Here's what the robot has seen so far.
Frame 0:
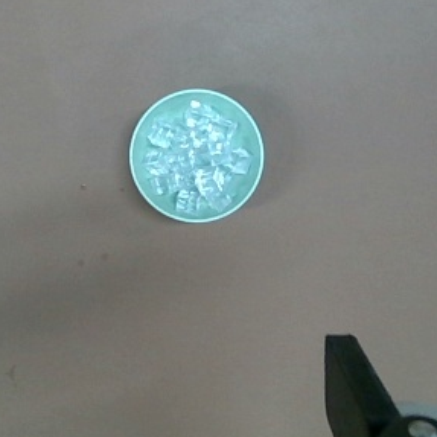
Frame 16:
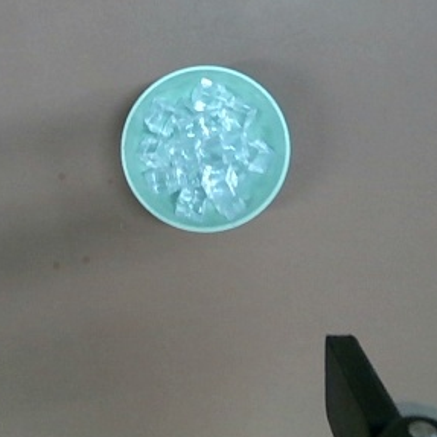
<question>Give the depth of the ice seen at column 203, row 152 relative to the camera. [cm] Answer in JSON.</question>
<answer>{"estimate_cm": 48.7}</answer>
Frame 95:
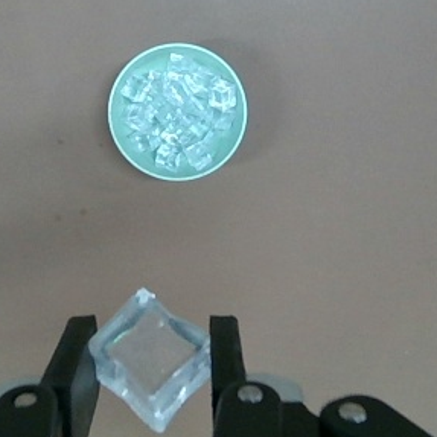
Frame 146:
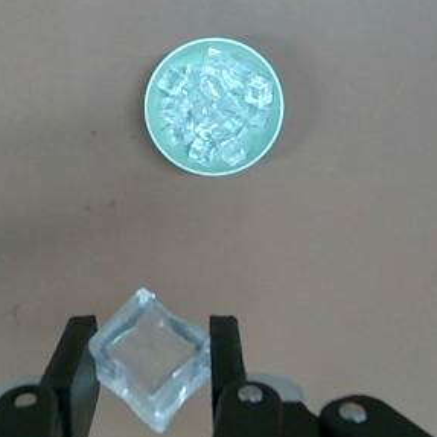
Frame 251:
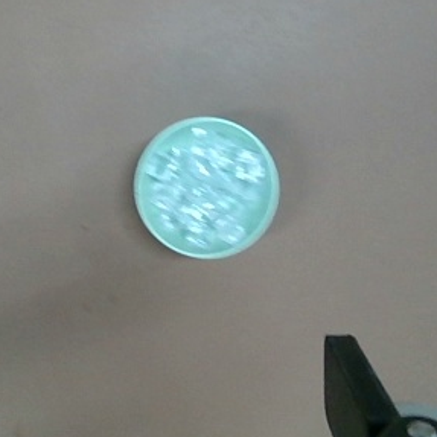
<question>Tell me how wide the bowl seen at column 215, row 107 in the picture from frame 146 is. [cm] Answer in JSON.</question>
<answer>{"estimate_cm": 13.5}</answer>
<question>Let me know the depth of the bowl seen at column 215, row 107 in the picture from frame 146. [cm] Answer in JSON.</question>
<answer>{"estimate_cm": 58.7}</answer>
